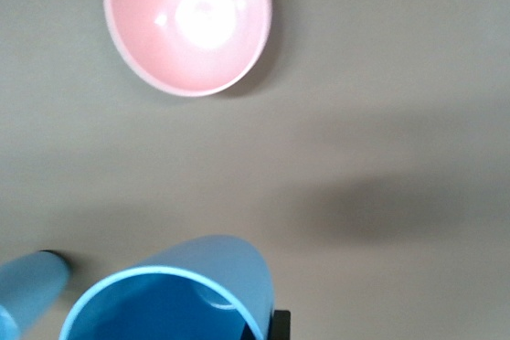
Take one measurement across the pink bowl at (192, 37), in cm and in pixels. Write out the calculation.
Real span ≈ 13.3 cm
Edge pixels: (113, 39), (266, 39)
Apparent span = 266 - 113 = 153 px
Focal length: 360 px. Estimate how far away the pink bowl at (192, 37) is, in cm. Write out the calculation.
Depth = focal length × real span / apparent span = 360 × 13.3 / 153 = 31.3 cm
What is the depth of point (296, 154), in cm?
38.2
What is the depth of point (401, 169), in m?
0.385
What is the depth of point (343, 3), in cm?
33.2
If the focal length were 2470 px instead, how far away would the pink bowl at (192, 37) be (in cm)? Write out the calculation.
Depth = focal length × real span / apparent span = 2470 × 13.3 / 153 = 214.7 cm
